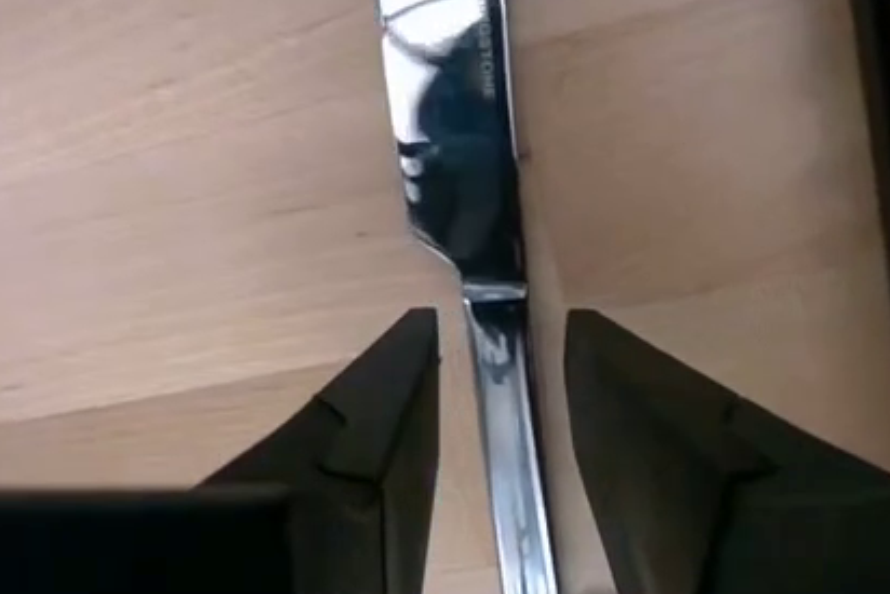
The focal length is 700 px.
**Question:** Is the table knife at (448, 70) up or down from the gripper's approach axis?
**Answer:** up

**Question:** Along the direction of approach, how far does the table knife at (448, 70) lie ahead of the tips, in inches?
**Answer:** 0.9

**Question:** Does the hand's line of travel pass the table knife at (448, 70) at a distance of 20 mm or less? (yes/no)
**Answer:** No.

